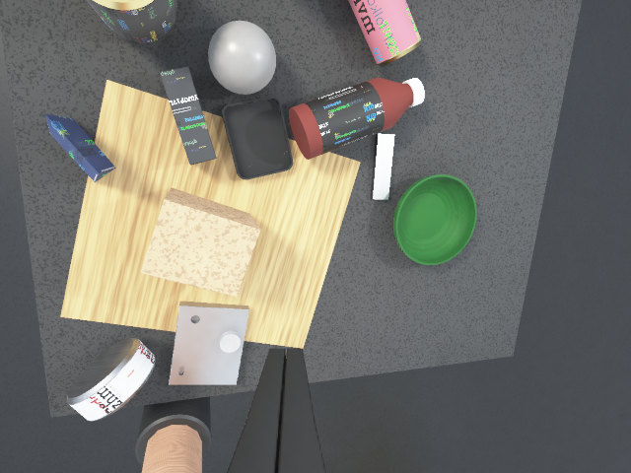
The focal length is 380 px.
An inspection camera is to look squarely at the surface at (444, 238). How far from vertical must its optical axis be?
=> 34°
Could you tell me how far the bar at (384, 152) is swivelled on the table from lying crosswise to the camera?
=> 87°
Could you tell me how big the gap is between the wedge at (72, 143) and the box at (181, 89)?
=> 7.4 cm
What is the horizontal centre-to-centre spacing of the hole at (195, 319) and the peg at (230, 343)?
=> 5.0 cm
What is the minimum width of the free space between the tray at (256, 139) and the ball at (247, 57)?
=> 1.1 cm
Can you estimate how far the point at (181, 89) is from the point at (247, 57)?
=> 7.0 cm
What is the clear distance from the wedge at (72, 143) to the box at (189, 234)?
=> 5.7 cm
